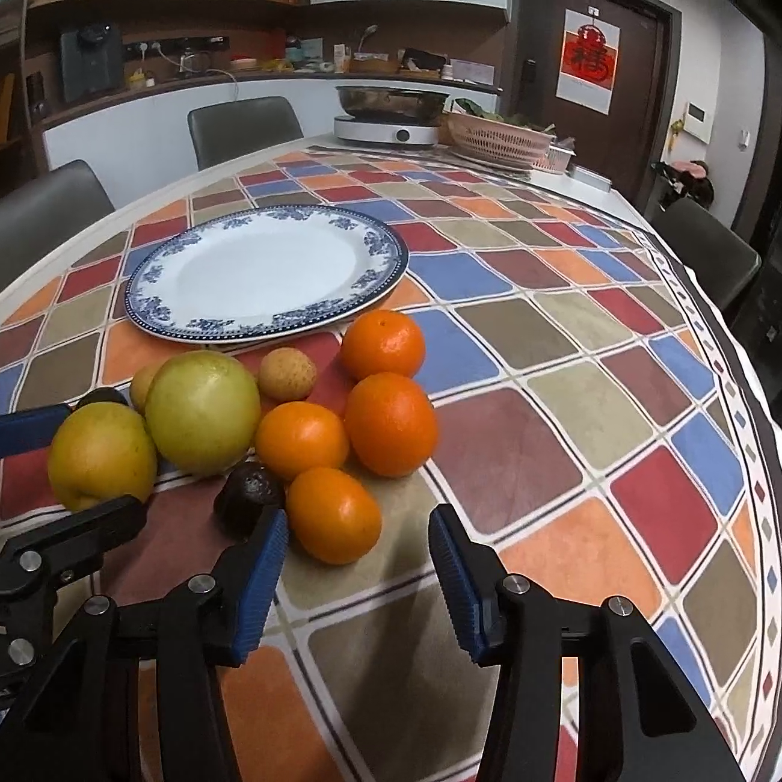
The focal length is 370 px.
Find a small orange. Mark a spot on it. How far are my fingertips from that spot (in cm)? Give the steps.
Where the fingertips would meet: pixel (361, 516), depth ≈ 12.9 cm
Small orange: pixel (334, 517), depth ≈ 11.6 cm
Ahead = object depth - fingertip depth = 11.6 - 12.9 = -1.3 cm
Right of the fingertips ≈ -0.9 cm
Down from the fingertips ≈ -0.4 cm
Straight-line distance = √(ahead² + right² + down²) = √((-1.3)² + (-0.9)² + (-0.4)²) = 1.6 cm
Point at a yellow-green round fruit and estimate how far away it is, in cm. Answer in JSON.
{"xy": [103, 452], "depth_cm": 11.0}
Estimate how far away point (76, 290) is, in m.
0.266
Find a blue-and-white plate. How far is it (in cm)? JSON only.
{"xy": [263, 272], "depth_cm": 25.7}
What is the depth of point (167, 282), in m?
0.247
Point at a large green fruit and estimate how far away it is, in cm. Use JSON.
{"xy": [203, 411], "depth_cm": 12.3}
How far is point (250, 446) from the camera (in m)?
0.141
